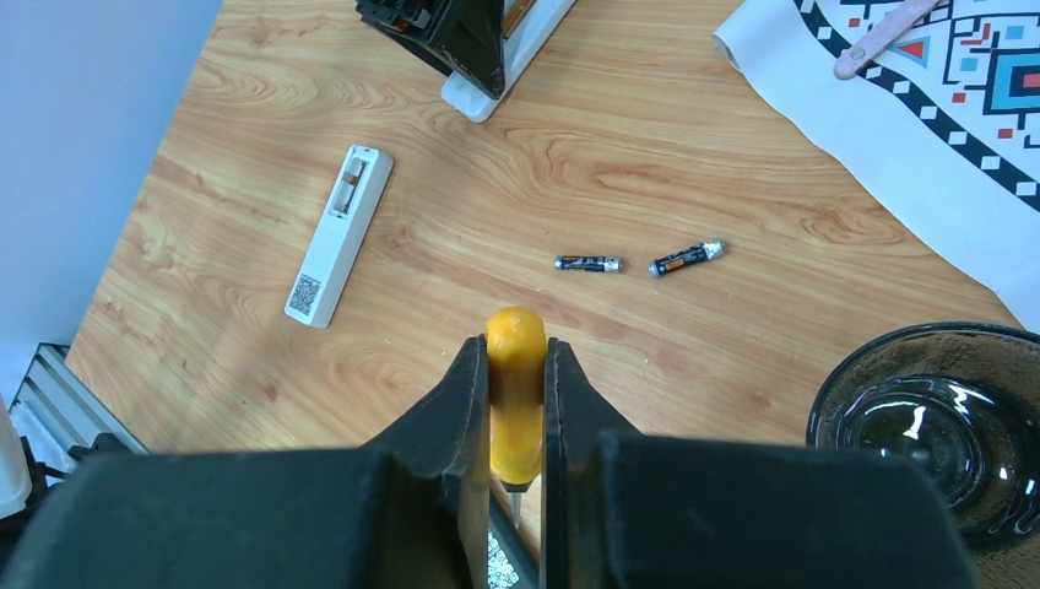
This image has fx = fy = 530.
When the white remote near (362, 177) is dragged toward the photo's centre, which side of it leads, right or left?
right

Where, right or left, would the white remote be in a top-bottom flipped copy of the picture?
left

